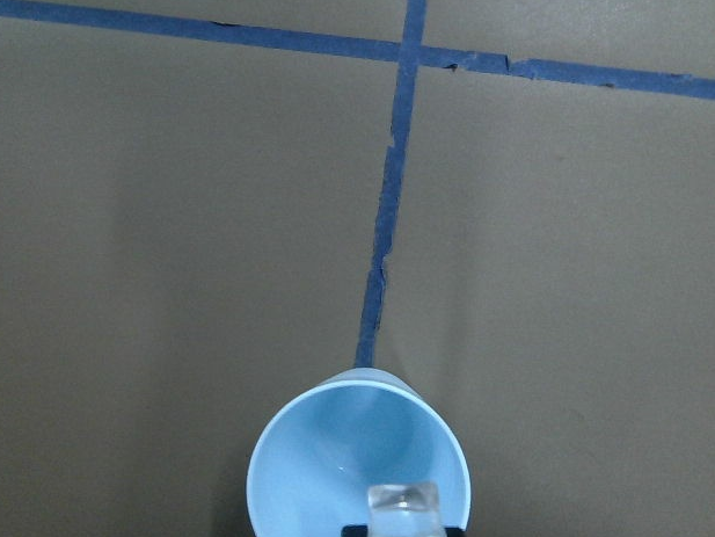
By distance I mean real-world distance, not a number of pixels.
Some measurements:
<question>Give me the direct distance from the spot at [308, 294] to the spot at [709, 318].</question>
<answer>194mm</answer>
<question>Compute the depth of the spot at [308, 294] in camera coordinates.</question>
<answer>268mm</answer>
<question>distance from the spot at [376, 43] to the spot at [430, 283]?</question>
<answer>122mm</answer>
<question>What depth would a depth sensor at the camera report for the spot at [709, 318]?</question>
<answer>257mm</answer>
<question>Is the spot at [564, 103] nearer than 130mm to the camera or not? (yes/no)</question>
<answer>no</answer>
